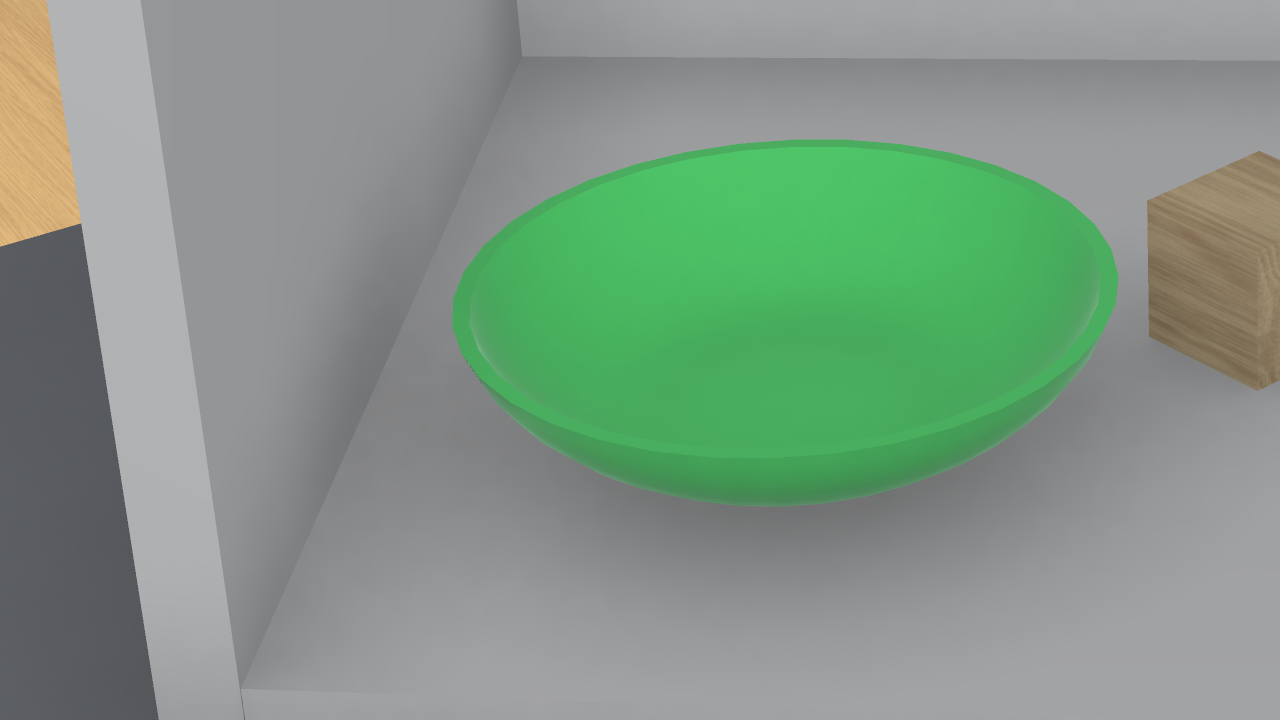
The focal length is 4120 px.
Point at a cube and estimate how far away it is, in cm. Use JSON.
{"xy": [1220, 269], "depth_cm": 71.5}
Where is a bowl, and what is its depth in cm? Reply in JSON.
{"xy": [786, 317], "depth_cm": 74.6}
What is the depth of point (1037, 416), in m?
0.717
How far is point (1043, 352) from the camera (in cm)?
71.3
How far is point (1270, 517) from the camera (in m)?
0.683
